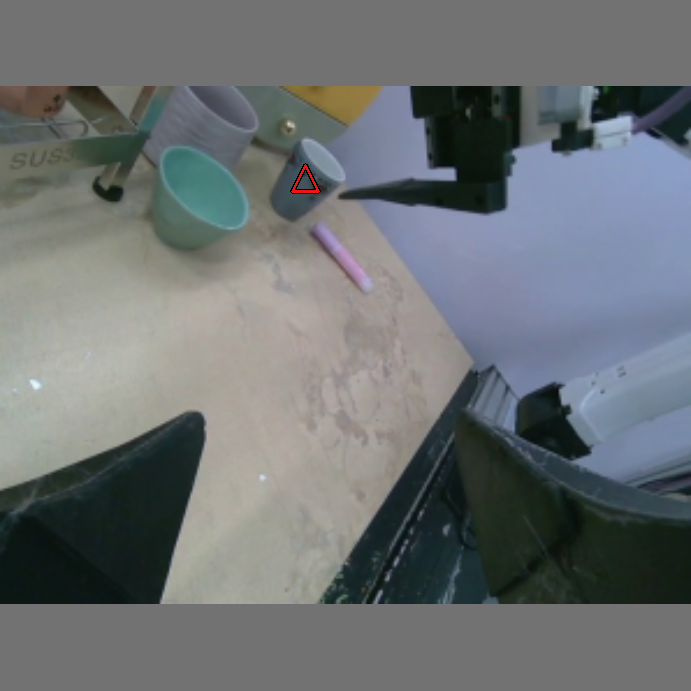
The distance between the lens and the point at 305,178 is five hundred three millimetres.
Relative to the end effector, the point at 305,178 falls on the left.
